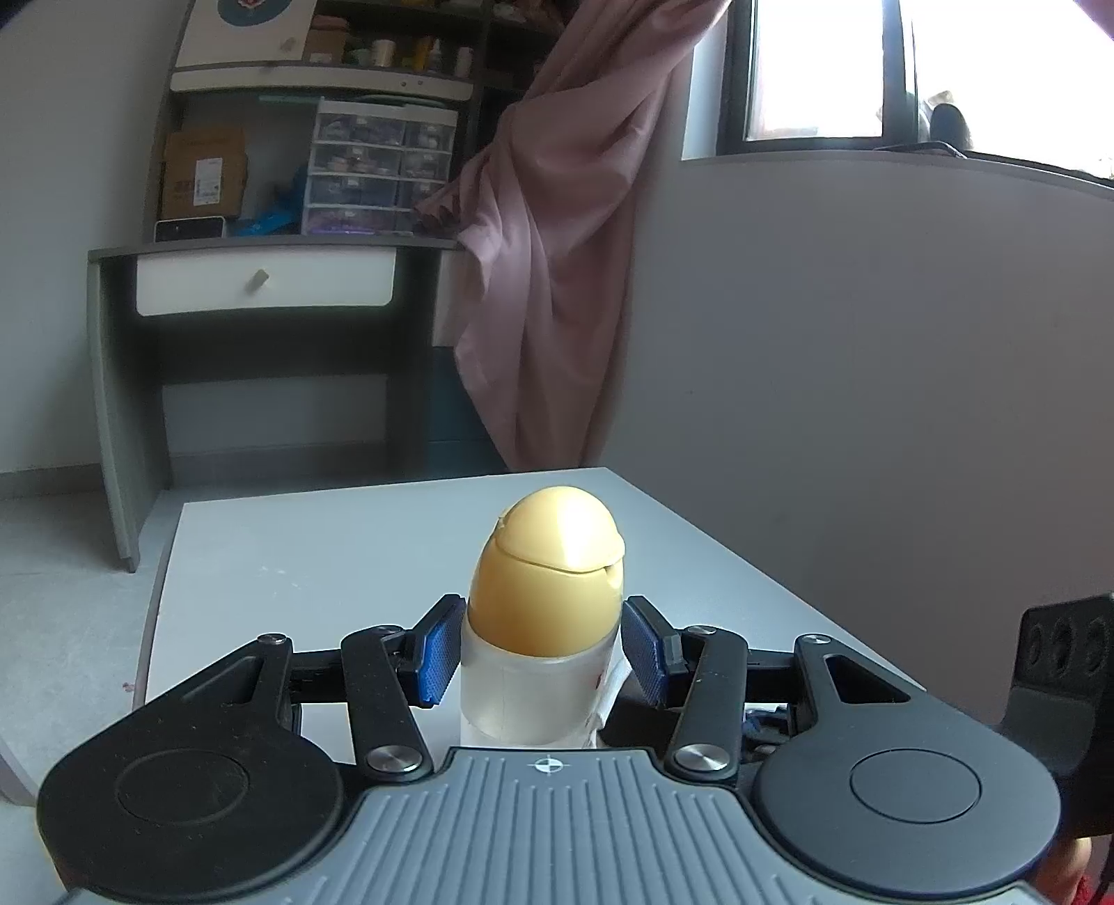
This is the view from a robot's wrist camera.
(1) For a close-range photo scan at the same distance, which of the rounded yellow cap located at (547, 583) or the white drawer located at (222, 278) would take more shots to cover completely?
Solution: the white drawer
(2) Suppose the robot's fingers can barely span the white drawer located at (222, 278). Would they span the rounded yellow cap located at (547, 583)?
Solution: yes
